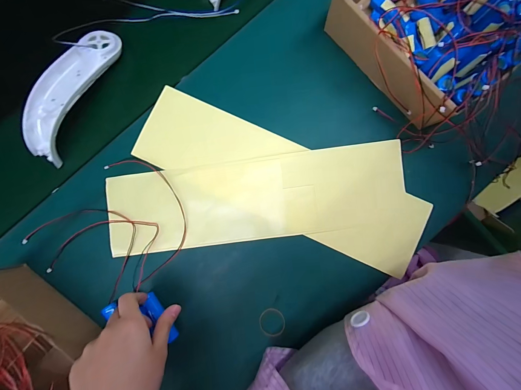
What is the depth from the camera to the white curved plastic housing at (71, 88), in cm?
35.4
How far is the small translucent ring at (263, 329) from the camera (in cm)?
34.4
